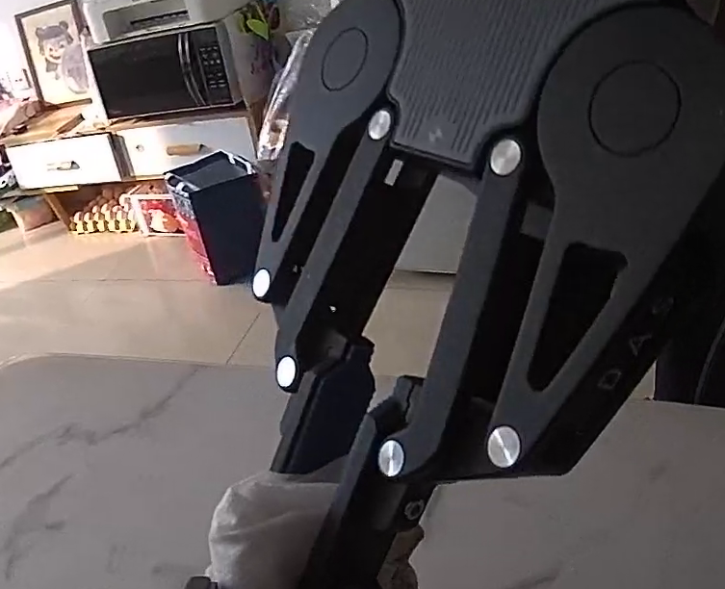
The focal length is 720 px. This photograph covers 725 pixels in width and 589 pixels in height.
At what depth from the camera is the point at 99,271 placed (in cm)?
232.4

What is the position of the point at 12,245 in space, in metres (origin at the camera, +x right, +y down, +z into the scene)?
(-1.404, -0.240, 2.660)

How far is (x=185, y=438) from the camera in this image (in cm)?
36.9

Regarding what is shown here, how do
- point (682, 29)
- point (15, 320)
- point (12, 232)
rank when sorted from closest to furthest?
1. point (682, 29)
2. point (15, 320)
3. point (12, 232)

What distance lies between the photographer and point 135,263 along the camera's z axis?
2331 mm

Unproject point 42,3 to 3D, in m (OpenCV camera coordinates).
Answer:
(-1.174, -1.177, 2.410)

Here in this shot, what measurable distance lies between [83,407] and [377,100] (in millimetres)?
336

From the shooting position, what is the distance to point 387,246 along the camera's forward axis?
142 millimetres

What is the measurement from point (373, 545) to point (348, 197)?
0.07m

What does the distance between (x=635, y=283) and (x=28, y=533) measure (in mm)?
335

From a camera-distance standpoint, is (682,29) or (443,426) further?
(443,426)

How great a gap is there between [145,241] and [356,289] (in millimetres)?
2449

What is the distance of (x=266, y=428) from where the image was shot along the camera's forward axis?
14.42 inches

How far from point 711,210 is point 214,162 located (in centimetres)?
213.2

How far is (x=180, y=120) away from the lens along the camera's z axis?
85.92 inches

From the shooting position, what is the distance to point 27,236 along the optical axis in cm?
271.2

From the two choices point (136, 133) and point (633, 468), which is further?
point (136, 133)

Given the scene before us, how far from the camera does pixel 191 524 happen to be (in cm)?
31.6

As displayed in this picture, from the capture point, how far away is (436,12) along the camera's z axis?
12.1 cm

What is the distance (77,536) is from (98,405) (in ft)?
0.33

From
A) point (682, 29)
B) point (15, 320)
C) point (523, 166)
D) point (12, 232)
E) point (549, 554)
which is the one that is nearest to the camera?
point (682, 29)

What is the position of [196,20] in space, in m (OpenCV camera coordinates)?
(-0.453, -0.811, 1.938)

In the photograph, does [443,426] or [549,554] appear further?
[549,554]
